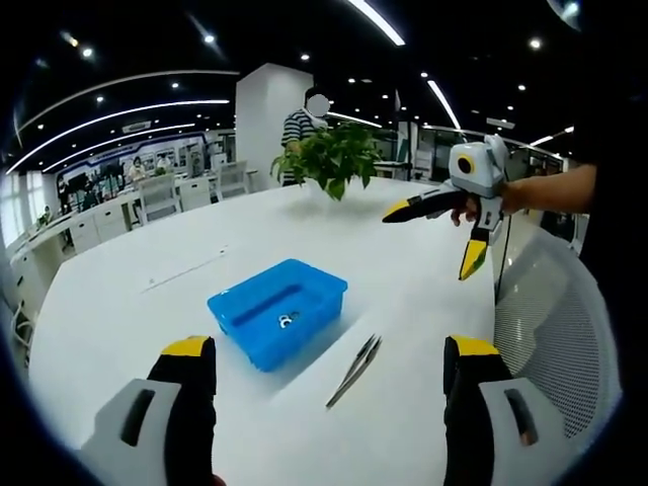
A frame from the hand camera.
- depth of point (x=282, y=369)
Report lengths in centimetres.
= 21.9
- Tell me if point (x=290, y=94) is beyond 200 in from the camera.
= no
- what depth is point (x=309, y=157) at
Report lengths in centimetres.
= 69.8
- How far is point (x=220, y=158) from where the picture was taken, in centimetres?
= 302.6
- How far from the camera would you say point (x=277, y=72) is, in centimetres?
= 249.6
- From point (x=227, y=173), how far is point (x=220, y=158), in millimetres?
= 807
